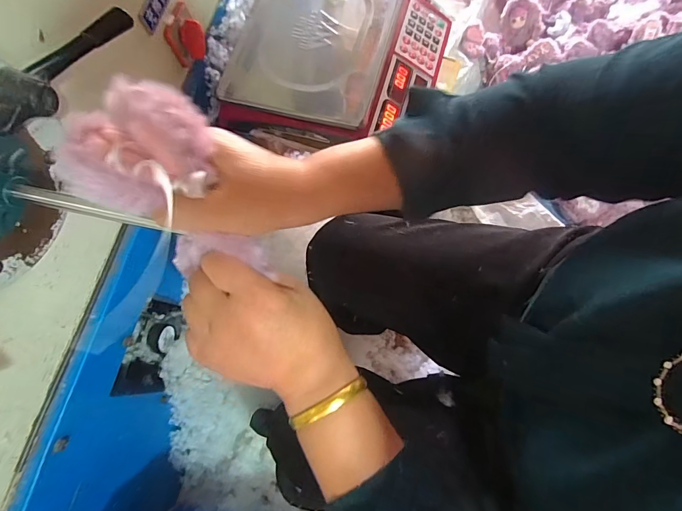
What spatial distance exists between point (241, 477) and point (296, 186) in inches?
27.53

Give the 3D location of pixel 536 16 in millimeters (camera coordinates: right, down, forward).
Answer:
(532, -652, 1022)

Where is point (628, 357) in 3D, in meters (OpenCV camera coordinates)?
(0.143, 0.051, 0.187)

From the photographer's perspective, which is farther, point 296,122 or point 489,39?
point 489,39

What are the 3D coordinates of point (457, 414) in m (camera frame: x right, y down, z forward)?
(0.132, 0.180, 0.425)

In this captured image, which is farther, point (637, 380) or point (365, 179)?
point (365, 179)

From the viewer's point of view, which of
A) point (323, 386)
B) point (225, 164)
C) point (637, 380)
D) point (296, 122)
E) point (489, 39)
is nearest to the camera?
point (637, 380)

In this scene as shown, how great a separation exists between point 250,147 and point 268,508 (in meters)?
0.796

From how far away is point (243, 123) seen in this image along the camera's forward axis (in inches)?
23.40

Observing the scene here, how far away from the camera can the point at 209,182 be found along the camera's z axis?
235mm

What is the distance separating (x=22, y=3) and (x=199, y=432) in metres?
0.674

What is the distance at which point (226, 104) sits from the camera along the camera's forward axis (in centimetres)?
55.3

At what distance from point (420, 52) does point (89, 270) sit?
1.897 ft

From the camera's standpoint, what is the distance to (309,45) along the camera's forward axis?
22.10 inches

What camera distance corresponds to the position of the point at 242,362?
25.4cm

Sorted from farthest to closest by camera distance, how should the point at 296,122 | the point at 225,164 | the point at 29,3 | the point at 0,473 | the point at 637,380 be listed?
the point at 296,122 → the point at 0,473 → the point at 29,3 → the point at 225,164 → the point at 637,380

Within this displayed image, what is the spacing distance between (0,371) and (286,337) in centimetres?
31.9

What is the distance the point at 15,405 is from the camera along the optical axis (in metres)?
0.383

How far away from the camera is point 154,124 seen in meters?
0.207

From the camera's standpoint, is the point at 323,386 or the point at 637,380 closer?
the point at 637,380

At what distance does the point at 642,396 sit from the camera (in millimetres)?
175

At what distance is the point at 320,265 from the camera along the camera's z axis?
1.600ft

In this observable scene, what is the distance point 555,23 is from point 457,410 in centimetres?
113.5
